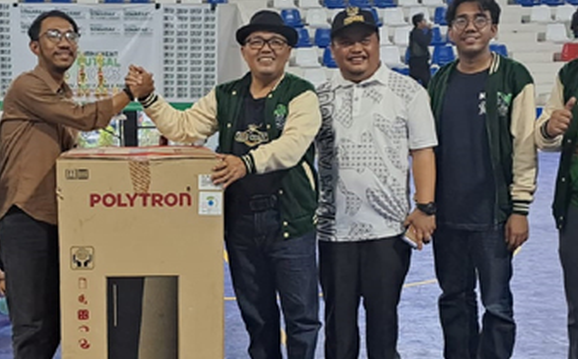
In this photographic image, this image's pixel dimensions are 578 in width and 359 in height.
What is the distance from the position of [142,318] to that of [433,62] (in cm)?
1283

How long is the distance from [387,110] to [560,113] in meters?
0.70

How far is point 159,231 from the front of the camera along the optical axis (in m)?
3.74

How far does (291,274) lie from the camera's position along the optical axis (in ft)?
13.2

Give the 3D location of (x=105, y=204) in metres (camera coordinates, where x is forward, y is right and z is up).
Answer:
(3.69, -0.71, -0.09)

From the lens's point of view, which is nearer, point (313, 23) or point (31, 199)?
point (31, 199)

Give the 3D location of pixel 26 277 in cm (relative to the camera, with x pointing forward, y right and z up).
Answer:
(384, -106, -40)

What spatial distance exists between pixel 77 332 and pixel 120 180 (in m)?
0.63

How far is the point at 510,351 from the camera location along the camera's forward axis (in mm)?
4360

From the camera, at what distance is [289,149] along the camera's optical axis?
3862mm

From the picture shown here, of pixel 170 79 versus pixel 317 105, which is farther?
pixel 170 79

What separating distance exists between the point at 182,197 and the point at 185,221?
10 cm

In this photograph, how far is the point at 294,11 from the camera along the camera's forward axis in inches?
660

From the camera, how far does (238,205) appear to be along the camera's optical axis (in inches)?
159

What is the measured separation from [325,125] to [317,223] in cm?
42

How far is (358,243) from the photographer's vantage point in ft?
13.9

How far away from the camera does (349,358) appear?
14.4 feet

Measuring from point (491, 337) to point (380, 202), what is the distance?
32.6 inches

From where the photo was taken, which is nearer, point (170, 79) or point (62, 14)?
point (62, 14)

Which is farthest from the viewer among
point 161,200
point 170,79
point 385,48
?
point 385,48

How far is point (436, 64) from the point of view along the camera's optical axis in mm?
16098

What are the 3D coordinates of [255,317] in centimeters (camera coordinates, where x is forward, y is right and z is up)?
(417, -14, -60)

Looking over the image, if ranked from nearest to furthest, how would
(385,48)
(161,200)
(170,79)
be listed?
(161,200), (170,79), (385,48)
